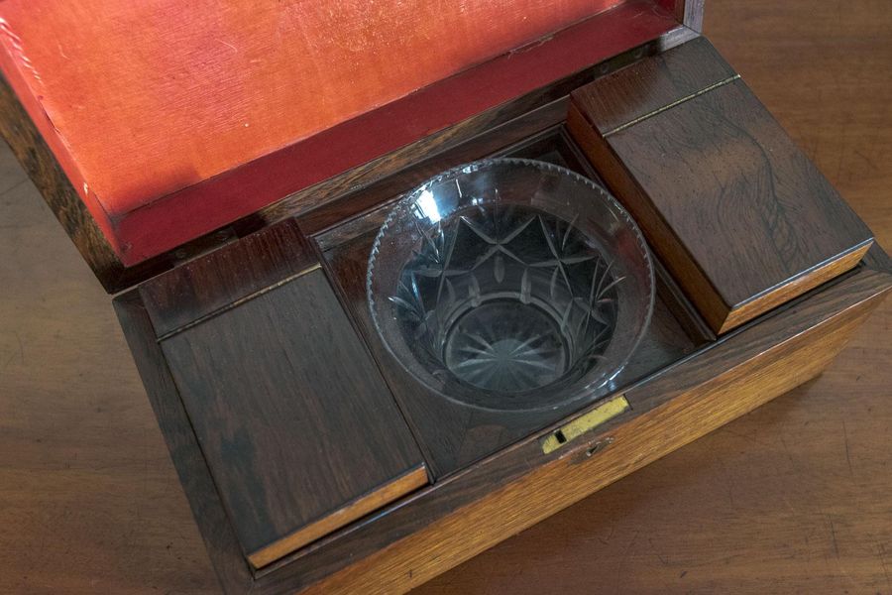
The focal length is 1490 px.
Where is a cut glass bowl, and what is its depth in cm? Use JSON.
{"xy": [510, 286], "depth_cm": 61.7}
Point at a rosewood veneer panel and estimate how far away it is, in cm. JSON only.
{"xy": [715, 184], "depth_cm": 58.0}
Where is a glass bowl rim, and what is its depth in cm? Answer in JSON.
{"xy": [541, 167], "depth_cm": 59.0}
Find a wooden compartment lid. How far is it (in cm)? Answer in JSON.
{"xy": [279, 393], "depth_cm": 54.9}
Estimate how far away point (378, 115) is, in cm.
60.3
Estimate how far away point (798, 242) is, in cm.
56.7
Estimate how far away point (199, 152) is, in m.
0.58
